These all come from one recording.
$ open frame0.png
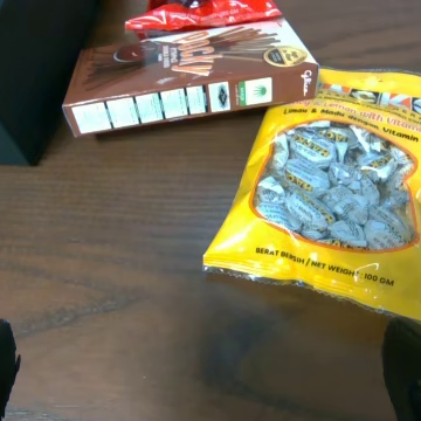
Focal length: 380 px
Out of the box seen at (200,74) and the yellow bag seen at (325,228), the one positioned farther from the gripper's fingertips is the box.
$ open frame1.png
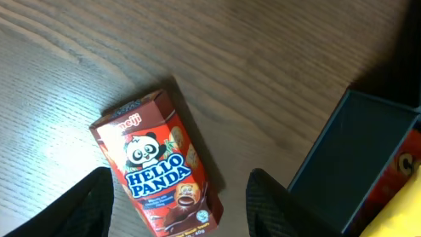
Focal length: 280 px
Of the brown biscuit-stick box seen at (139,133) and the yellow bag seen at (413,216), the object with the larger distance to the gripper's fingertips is the yellow bag.
